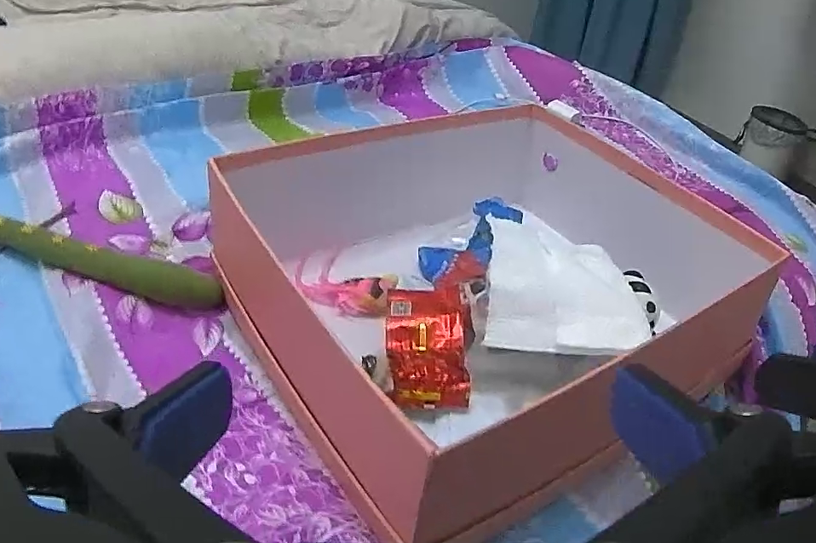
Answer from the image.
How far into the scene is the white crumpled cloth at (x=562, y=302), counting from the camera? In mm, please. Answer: 437mm
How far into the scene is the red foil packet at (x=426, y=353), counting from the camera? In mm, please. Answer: 439mm
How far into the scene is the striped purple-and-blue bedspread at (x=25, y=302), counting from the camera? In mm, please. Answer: 457mm
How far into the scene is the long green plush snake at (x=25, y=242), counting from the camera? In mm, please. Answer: 490mm
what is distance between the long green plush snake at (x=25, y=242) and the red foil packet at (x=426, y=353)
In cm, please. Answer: 36.7cm
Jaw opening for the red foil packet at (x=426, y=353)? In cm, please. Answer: 5.8cm
